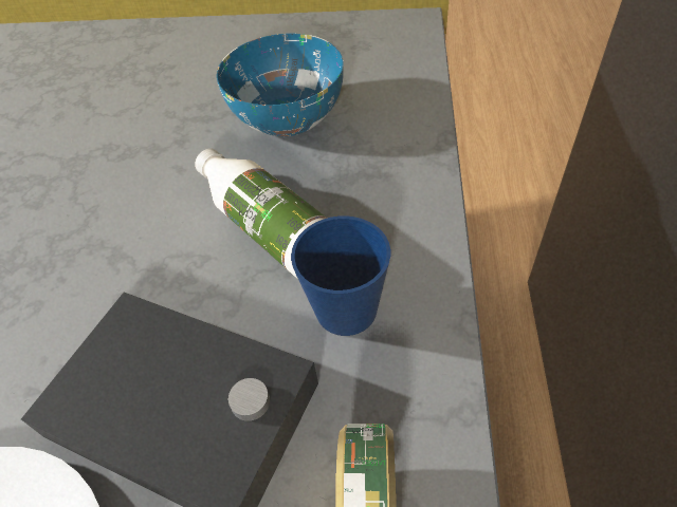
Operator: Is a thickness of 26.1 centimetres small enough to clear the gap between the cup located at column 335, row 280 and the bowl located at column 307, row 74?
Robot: Nope.
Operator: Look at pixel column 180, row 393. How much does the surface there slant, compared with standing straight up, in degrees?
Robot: 90 degrees.
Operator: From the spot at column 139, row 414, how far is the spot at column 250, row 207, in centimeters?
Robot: 20.3 centimetres.
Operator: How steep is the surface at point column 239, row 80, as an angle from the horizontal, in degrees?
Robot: 66 degrees.
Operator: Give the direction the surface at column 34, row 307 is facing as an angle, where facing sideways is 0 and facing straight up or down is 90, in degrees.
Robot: 90 degrees.
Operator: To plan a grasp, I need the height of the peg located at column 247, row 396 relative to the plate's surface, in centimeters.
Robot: 1.0 centimetres.
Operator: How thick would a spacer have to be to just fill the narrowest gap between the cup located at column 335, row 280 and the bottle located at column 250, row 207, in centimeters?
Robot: 0.7 centimetres.
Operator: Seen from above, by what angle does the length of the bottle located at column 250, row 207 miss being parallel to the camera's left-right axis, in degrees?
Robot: 48 degrees.
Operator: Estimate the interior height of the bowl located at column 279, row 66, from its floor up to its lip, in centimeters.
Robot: 6.7 centimetres.
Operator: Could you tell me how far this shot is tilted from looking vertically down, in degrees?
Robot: 39 degrees.
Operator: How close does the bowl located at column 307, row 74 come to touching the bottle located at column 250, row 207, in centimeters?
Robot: 5.0 centimetres.
